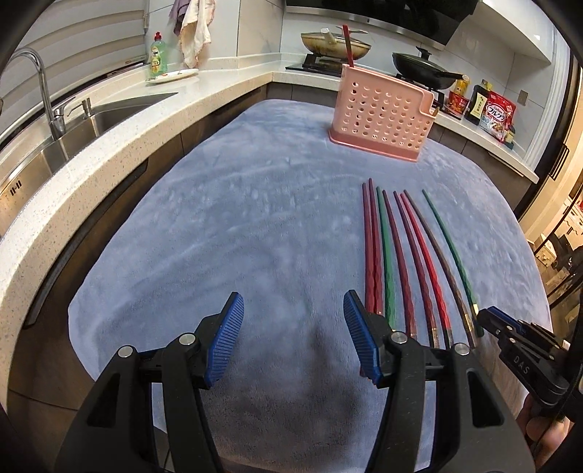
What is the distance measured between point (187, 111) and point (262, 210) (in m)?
0.26

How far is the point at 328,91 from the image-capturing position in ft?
2.17

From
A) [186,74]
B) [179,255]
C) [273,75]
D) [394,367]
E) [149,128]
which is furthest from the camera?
[273,75]

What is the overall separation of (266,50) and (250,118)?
786 mm

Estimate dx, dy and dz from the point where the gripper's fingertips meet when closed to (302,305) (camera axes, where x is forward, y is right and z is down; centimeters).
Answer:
(4.6, 0.8, 2.2)

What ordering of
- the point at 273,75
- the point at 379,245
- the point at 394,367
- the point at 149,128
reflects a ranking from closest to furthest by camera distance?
the point at 394,367
the point at 379,245
the point at 149,128
the point at 273,75

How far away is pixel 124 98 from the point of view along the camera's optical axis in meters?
0.43

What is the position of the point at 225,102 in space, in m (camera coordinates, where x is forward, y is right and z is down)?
(0.440, -0.155, -0.312)

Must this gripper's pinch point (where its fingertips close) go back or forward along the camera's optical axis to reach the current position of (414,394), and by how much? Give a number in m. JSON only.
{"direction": "back", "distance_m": 0.084}

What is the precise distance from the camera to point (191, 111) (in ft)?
1.09

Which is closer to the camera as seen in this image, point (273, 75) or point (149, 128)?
point (149, 128)

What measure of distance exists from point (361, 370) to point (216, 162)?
30.3 cm

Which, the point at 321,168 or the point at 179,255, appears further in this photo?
the point at 321,168

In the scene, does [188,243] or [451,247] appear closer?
[188,243]

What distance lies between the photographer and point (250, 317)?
16.5 centimetres

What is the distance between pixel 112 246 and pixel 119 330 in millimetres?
98

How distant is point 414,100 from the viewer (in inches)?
11.29

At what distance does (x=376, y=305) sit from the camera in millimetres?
178

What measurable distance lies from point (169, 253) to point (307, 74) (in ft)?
2.50

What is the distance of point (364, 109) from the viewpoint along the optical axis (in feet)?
1.04

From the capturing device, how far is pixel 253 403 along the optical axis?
0.12 metres

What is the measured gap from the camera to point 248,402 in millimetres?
121

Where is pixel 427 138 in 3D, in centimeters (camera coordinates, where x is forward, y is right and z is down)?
(51.4, 38.7, -28.0)

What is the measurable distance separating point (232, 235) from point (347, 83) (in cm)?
29.7

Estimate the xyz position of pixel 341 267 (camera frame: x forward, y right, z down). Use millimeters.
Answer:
(204, 46, 29)

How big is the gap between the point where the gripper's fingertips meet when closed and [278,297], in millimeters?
52

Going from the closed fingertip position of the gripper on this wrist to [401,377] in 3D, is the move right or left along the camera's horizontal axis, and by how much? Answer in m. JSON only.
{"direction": "right", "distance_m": 0.035}
